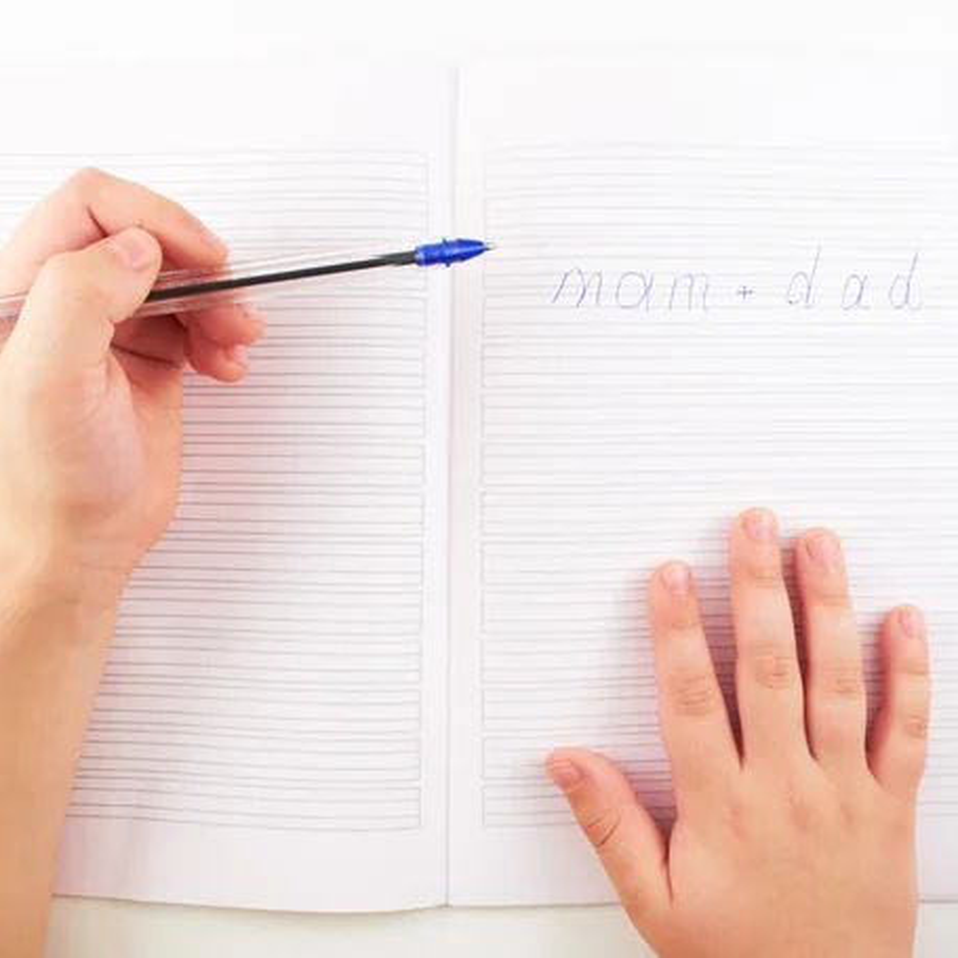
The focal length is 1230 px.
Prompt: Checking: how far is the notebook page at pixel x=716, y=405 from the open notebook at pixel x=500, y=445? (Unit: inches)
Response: Close to 2.3in.

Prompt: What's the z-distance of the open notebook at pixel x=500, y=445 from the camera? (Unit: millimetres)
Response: Approximately 317mm.

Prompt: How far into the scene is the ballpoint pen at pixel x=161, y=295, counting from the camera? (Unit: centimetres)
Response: 28.9cm, roughly.

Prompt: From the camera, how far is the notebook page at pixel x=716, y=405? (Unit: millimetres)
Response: Around 318mm.

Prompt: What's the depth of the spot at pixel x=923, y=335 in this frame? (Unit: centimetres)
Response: About 32.1cm from the camera.

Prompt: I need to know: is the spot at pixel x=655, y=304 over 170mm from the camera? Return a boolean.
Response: true

